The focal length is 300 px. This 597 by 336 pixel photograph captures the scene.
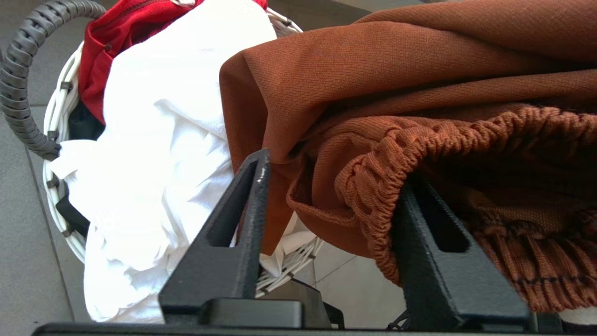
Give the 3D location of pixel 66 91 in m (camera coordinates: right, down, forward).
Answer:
(-0.183, -0.065, 0.239)

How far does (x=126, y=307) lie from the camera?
263 millimetres

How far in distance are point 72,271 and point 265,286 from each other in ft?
1.224

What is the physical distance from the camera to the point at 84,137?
0.847 ft

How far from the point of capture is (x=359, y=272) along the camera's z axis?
1171 millimetres

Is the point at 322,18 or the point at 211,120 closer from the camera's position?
the point at 211,120

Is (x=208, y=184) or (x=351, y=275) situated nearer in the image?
(x=208, y=184)

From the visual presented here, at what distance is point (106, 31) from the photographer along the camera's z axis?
22.6 centimetres

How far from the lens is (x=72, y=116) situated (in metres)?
0.256

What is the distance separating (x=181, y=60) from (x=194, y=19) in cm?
3.6

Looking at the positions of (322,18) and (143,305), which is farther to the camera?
(322,18)

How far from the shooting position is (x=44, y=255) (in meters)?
0.499

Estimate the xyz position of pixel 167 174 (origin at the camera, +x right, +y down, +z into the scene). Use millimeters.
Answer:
(-103, 1, 241)

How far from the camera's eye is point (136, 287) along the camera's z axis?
0.265 metres

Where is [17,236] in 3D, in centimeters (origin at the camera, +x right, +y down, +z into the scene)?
(-43.9, 9.9, 47.4)

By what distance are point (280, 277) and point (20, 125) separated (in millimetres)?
315

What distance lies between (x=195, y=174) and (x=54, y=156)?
110mm

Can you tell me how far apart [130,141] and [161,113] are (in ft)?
0.107

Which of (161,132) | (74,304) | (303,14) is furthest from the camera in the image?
(303,14)

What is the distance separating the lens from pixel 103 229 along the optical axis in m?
0.243

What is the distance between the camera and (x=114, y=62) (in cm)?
22.0

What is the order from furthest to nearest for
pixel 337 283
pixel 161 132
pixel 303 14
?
pixel 337 283, pixel 303 14, pixel 161 132

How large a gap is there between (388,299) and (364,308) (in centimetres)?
19.5
